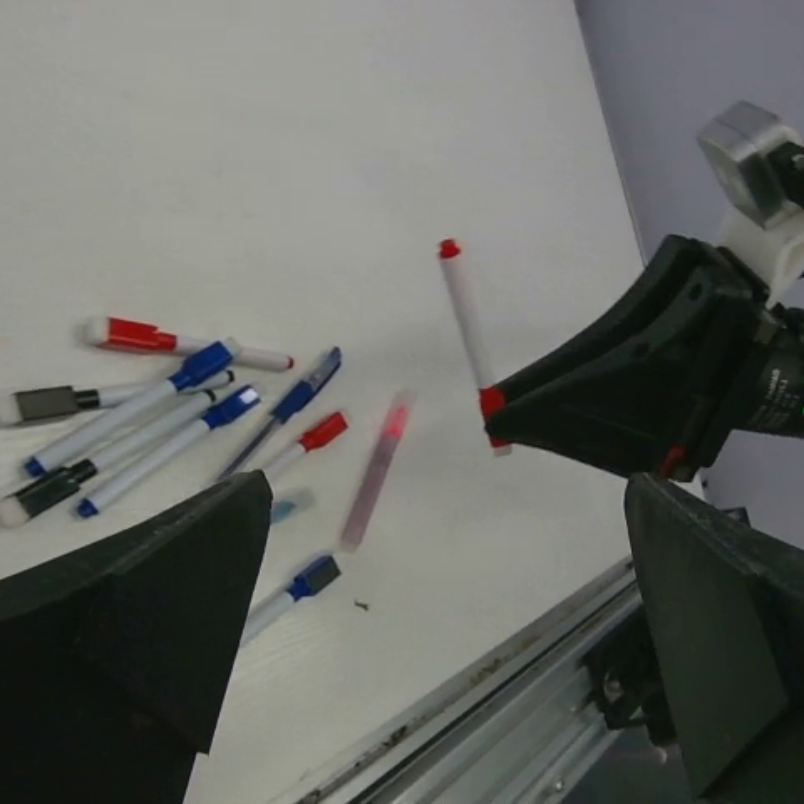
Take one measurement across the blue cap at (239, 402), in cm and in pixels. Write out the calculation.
True size ≈ 3.1 cm
Edges: (208, 423), (257, 391)
Apparent size = √((257 − 208)² + (423 − 391)²) = 59 px
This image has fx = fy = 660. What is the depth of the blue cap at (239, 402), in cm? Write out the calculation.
Distance = focal length × true size ÷ apparent size = 660 × 3.1 ÷ 59 = 34.7 cm
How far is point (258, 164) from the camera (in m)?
0.400
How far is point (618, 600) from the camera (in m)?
0.604
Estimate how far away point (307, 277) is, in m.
0.410
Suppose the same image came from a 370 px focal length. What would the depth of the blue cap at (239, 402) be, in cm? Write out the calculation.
Distance = focal length × true size ÷ apparent size = 370 × 3.1 ÷ 59 = 19.4 cm
